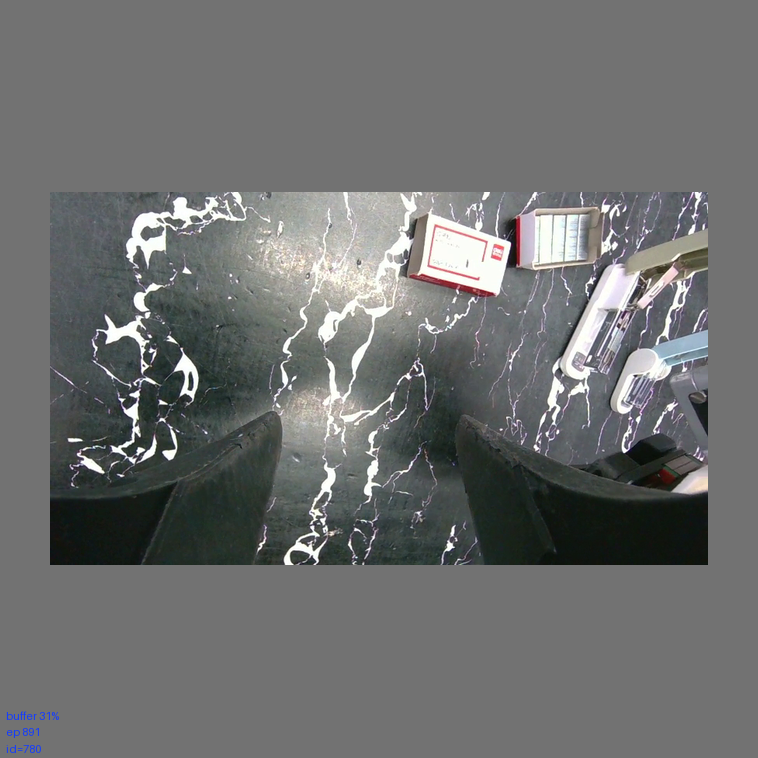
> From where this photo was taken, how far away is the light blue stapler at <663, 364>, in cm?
32.1 centimetres
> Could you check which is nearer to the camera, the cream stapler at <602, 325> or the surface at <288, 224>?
the surface at <288, 224>
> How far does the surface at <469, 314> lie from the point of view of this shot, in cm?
25.4 centimetres
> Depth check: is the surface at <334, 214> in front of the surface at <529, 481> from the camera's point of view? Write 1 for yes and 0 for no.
0
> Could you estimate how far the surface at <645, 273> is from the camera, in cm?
27.8 centimetres
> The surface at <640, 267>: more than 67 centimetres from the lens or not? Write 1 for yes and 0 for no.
0
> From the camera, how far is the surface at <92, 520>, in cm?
4.9 centimetres
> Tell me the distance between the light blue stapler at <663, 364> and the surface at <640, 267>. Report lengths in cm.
11.3 centimetres
